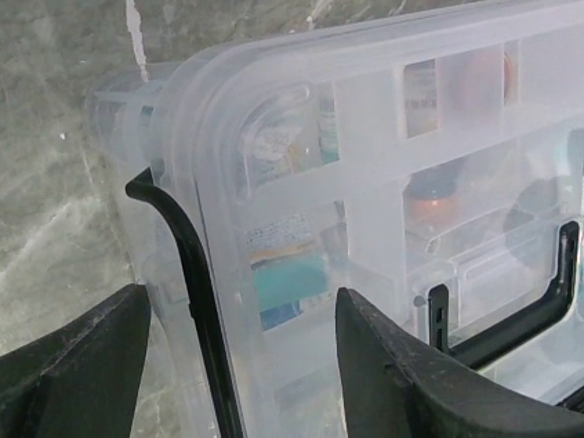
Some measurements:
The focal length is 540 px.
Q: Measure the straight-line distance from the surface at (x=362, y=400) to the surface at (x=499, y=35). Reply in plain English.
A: The surface at (x=362, y=400) and the surface at (x=499, y=35) sit about 11.5 cm from each other.
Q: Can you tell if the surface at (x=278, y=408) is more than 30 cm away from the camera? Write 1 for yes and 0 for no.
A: 0
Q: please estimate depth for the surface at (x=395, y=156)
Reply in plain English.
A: The estimated depth of the surface at (x=395, y=156) from the camera is 15.1 cm.
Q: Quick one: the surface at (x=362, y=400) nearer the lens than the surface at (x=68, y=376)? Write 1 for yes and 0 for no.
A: 0
